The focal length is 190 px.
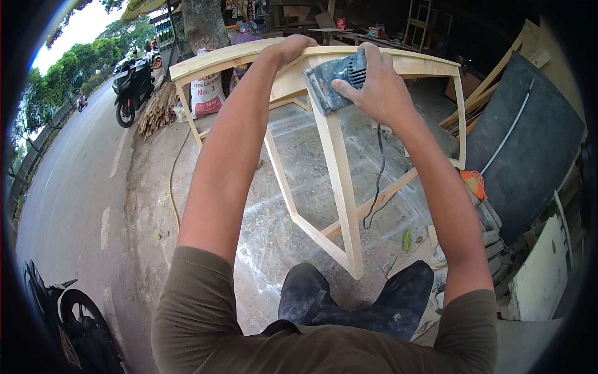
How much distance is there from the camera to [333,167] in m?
0.453

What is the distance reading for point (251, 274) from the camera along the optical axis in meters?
0.887

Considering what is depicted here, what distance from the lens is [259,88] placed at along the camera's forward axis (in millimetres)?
275

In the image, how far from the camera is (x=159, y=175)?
1299 millimetres

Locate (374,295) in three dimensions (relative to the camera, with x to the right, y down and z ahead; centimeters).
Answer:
(37.5, 55.9, 81.2)

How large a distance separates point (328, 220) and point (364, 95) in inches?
35.44

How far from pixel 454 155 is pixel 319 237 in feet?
6.043

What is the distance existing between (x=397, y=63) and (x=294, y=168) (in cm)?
98.9

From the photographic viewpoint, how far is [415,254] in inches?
36.84

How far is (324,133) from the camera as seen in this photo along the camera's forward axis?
0.422 meters

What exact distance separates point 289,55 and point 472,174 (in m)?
1.862

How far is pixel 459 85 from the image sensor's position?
765 mm

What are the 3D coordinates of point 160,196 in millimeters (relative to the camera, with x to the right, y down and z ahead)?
(-1051, 80, 1146)

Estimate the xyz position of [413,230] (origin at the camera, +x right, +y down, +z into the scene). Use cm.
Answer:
(70.1, 27.8, 103.0)

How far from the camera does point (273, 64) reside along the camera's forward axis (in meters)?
0.293

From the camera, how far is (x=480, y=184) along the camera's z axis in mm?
1145

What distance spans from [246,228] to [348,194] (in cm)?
74.5

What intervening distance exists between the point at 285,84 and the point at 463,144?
4.000 ft
